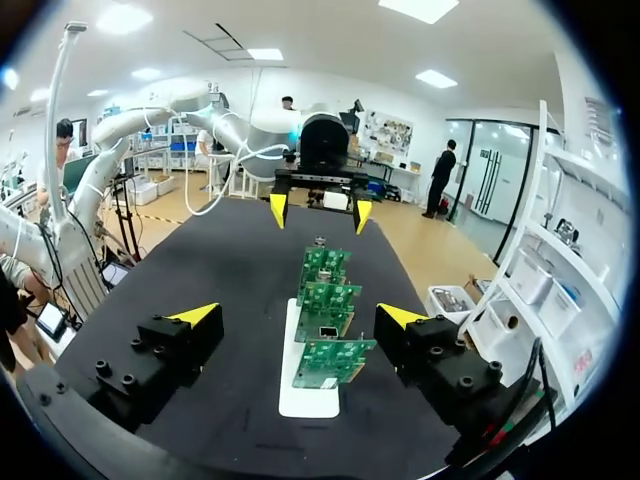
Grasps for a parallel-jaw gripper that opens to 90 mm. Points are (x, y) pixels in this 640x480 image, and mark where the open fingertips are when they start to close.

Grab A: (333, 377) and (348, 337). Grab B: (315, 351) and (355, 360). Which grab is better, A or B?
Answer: A

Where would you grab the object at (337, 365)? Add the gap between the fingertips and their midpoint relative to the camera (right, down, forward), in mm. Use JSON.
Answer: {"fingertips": [[287, 352], [378, 353]], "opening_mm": 89, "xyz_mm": [26, 114, 174]}

